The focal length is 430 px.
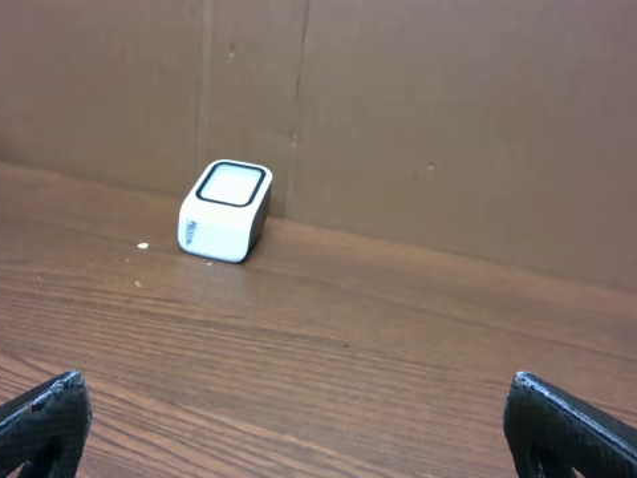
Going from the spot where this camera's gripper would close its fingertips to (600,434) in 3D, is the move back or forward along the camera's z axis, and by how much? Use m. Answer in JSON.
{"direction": "back", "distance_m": 0.026}

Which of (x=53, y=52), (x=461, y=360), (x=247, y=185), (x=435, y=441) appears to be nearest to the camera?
(x=435, y=441)

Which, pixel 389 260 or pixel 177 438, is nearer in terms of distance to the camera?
pixel 177 438

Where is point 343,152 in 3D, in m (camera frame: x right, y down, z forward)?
(0.034, -0.123, 0.612)

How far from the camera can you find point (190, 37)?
0.59 m

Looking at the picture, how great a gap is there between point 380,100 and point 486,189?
0.614 ft

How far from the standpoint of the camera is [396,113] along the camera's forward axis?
0.58 meters

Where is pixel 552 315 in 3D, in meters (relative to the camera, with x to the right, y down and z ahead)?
(0.272, 0.089, 0.514)

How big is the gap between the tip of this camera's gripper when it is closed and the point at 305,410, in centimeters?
25.2

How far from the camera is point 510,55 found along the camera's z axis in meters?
0.53

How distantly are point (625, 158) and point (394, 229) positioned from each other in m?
0.30

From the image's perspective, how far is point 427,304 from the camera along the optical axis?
497 millimetres

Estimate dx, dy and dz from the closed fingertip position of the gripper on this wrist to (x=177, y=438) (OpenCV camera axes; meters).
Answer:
(-0.091, 0.102, 0.194)

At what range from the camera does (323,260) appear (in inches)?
21.82

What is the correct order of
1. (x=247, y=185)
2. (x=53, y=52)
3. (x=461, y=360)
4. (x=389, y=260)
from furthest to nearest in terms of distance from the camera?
(x=53, y=52), (x=389, y=260), (x=247, y=185), (x=461, y=360)

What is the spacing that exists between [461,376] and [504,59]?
384 millimetres

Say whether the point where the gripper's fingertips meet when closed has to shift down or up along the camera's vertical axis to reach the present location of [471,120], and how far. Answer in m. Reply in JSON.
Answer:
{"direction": "up", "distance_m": 0.188}

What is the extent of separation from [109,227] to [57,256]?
92 mm

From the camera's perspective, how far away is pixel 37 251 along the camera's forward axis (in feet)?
1.56

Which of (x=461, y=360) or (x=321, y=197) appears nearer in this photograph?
(x=461, y=360)

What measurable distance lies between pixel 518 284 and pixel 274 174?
1.208 feet

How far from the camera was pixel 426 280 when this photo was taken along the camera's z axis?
546 millimetres

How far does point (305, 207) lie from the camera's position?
0.65 meters

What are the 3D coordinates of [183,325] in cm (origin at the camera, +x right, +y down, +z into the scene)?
(-12.6, 8.1, 39.7)

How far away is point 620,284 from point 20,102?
0.96 metres

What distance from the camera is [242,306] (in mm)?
439

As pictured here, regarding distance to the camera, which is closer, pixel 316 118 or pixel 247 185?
pixel 247 185
